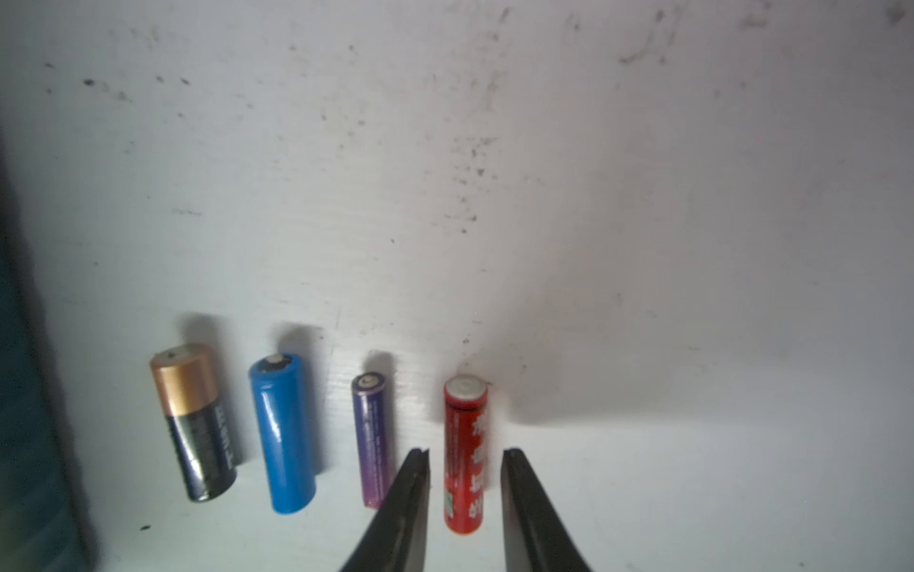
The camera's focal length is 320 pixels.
<question>How should the jaws travel relative to themselves to get to the red battery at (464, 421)?</question>
<answer>Go 2 millimetres right, 14 millimetres up and 3 millimetres forward.</answer>
